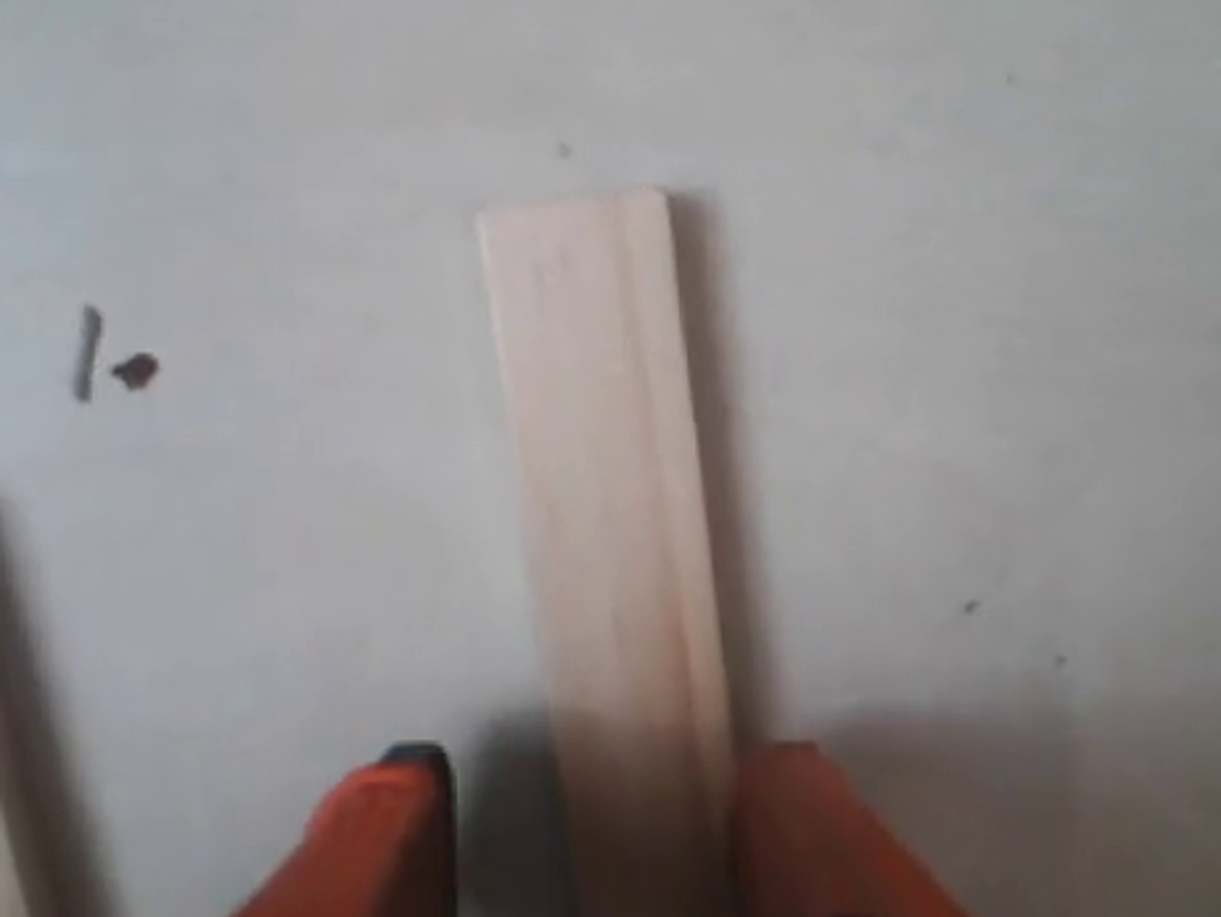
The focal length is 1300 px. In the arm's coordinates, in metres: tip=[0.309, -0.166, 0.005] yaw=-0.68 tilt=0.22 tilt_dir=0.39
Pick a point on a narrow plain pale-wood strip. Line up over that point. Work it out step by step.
Narrow plain pale-wood strip: pixel (601, 524)
Going straight down, the gripper lands at: (604, 823)
Error right in the picture ≈ 0.001 m
Error up in the picture ≈ 0.028 m
Picture right, in the arm's axes = (cos(yaw), sin(yaw)) = (cos(-0.68), sin(-0.68)) = (0.778, -0.629)
Picture up, in the arm's axes = (-sin(yaw), cos(yaw)) = (0.629, 0.778)
Move = error right × picture right + error up × picture up = 0.001 × (0.778, -0.629) + 0.028 × (0.629, 0.778) = (0.018, 0.021) m
Target = tip + move = (0.309, -0.166) + (0.018, 0.021) = (0.327, -0.145) m
Distance to move = √(0.018² + 0.021²) = 0.028 m
Lined up already (within 0.02 m)? 0.028 ≥ 0.02, so no
